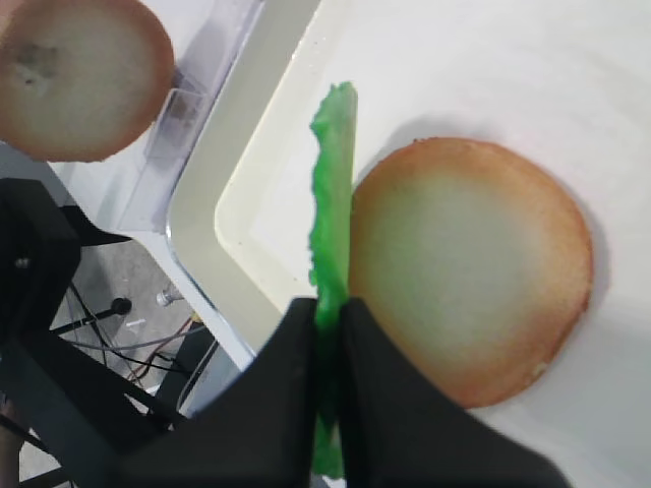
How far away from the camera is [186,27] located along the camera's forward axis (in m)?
0.288

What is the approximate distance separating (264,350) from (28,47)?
0.201m

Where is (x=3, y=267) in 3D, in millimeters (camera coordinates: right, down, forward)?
(-240, 29, 370)

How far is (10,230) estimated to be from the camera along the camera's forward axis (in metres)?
0.372

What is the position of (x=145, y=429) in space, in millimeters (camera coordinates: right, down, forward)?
(-142, 157, 390)

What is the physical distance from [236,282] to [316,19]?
135 mm

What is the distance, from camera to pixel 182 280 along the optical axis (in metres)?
0.295

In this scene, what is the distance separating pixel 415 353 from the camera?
0.624 ft

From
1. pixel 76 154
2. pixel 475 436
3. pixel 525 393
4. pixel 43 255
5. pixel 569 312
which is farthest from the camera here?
pixel 43 255

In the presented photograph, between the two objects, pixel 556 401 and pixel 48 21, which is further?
pixel 48 21

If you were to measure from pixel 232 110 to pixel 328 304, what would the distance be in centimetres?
16.4

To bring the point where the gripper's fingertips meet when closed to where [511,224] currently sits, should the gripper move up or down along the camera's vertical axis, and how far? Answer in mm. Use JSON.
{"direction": "up", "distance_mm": 27}

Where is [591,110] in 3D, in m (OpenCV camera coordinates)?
(0.088, -0.040, 0.168)

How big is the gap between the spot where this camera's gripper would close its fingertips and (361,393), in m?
0.047

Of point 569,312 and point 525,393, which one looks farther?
point 525,393

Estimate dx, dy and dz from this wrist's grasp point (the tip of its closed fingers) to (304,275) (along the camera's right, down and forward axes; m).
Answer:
(-0.011, -0.003, 0.118)

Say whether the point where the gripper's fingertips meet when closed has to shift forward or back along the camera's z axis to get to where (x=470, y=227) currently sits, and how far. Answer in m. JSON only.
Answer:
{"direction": "forward", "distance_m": 0.055}

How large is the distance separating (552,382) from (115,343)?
211.0 cm

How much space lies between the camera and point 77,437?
0.370 meters

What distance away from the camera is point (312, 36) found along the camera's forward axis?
23.4 centimetres

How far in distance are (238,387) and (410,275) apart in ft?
0.398

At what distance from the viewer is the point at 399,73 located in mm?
208

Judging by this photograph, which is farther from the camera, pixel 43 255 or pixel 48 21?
pixel 43 255

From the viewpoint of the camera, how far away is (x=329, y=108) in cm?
13.1

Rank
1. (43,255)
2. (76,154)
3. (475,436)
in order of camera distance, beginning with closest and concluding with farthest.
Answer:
1. (475,436)
2. (76,154)
3. (43,255)

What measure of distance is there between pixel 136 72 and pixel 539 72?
0.195 metres

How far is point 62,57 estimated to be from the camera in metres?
0.230
